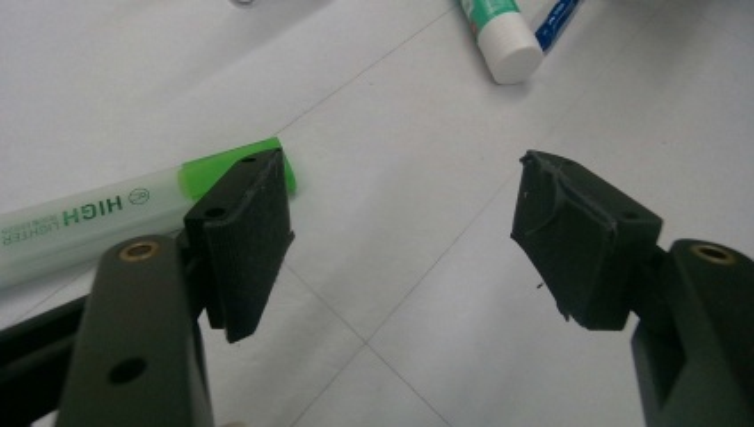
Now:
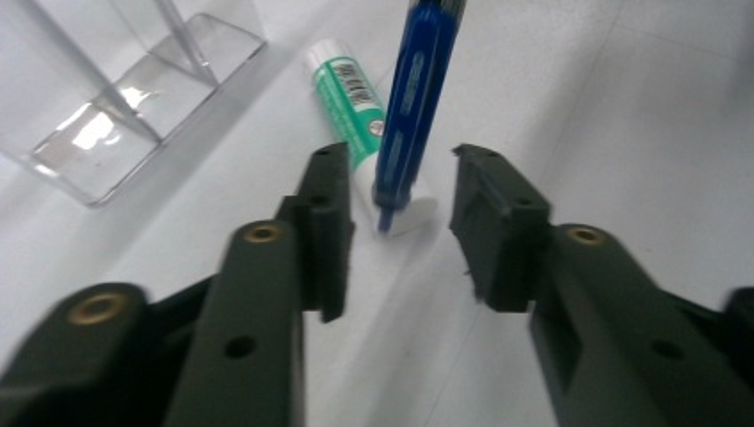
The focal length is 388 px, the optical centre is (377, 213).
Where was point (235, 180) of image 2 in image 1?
[358, 20]
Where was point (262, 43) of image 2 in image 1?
out of view
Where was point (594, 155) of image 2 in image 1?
[636, 78]
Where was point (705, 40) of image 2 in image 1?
[733, 27]
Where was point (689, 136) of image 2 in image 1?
[706, 84]
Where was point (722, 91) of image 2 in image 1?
[737, 63]
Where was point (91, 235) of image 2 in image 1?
[236, 25]
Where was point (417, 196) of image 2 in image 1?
[516, 48]
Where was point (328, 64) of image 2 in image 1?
out of view
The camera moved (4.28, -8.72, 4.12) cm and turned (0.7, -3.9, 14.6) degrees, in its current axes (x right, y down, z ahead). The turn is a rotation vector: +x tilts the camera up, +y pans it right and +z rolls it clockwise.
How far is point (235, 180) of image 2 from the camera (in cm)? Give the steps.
Same point in image 1: (358, 20)
Lens distortion: small
With the camera's turn undone = (358, 20) rotated by (-0.7, 3.9, -14.6) degrees = (337, 34)
Disparity in y = 34 - 180 = -146 px
Pixels from centre = 34 - 213 = -179 px
Depth = (focal length * move down - pixels from centre * move ahead) / disparity = (388 * (-8.72) - (-179) * 4.12) / (-146) = (-3383.36 - (-737.48)) / (-146) = -2645.88 / (-146) = 18.1 cm
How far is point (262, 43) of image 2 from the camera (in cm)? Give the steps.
Same point in image 1: out of view, so can't triangulate
Depth ~ 21.7 cm
